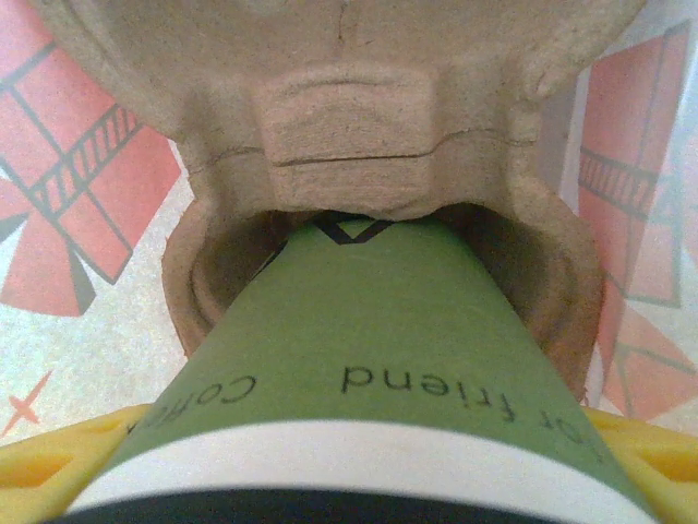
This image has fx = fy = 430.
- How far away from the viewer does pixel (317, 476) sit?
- around 1.8 inches
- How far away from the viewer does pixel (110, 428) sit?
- around 3.0 inches
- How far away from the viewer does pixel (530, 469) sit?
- around 1.9 inches
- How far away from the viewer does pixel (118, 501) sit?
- around 2.0 inches
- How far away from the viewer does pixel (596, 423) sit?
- around 3.0 inches
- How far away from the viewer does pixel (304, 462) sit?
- around 1.8 inches
